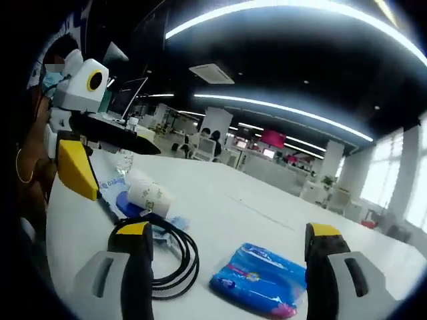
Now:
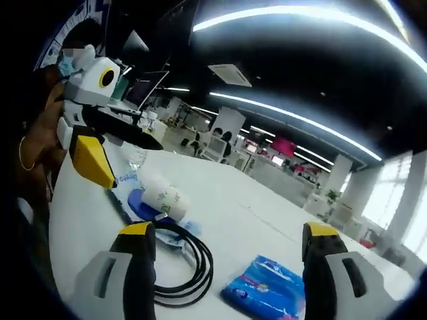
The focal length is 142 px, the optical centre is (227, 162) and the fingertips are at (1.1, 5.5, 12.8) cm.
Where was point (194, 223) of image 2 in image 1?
[181, 218]
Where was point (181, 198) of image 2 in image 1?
[164, 194]
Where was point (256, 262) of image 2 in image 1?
[242, 249]
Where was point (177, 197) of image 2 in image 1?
[160, 192]
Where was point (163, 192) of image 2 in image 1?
[146, 189]
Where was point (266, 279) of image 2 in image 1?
[256, 267]
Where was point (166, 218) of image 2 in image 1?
[150, 213]
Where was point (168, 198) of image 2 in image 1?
[151, 194]
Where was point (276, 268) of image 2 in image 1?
[264, 254]
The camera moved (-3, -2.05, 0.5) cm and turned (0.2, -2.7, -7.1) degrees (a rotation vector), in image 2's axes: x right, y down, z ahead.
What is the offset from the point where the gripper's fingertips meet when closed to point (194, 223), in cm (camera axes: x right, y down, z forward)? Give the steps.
In image 1: (181, 218)
Lens distortion: too large to triangulate
Depth: about 26.5 cm
Right of the camera: about -6.6 cm
Down from the camera: about 12.4 cm
From the fingertips = (right, down, depth) - fingertips = (-6.6, 12.4, 26.5) - (1.1, 5.5, 12.8) = (-7.7, 6.9, 13.7) cm
Between the fingers? no
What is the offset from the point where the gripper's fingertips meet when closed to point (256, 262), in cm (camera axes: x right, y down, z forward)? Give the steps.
In image 1: (242, 249)
Lens distortion: too large to triangulate
Depth: about 17.4 cm
Right of the camera: about 4.5 cm
Down from the camera: about 15.2 cm
From the fingertips = (right, down, depth) - fingertips = (4.5, 15.2, 17.4) - (1.1, 5.5, 12.8) = (3.4, 9.7, 4.6) cm
Between the fingers? no
